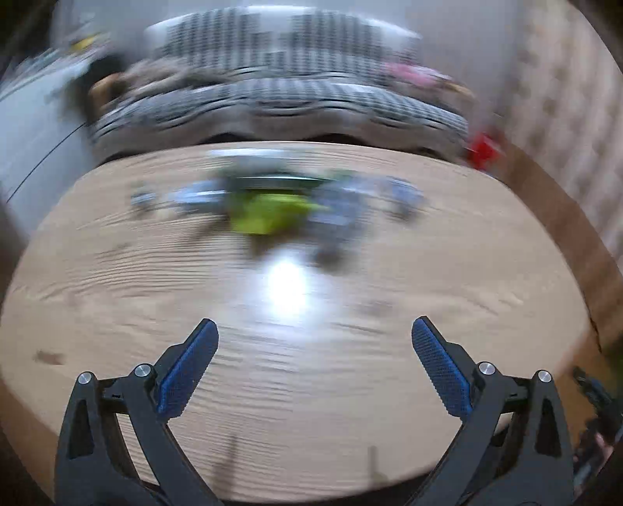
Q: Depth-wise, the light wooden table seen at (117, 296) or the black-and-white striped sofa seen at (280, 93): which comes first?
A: The nearer one is the light wooden table.
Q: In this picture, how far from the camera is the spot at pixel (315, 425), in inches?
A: About 5.6 inches.
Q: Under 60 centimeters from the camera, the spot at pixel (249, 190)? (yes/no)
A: Yes
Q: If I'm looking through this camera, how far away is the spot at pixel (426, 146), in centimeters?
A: I'd estimate 87.7 centimeters.
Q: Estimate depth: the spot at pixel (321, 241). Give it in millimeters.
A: 248 millimeters or so.
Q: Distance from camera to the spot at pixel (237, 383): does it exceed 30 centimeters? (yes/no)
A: No
